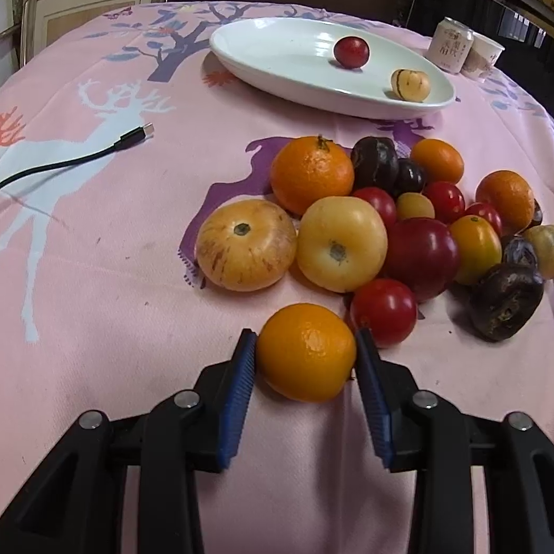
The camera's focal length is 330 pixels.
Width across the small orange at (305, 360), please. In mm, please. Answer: Looks like 36 millimeters.
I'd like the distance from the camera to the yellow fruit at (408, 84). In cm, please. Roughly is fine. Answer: Maybe 26 centimeters.
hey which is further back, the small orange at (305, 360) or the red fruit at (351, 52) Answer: It's the red fruit.
